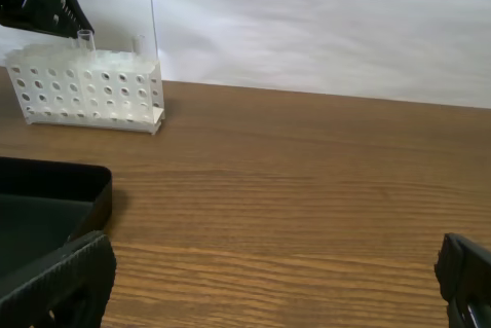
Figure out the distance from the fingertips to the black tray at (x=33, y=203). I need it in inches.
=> 13.2 inches
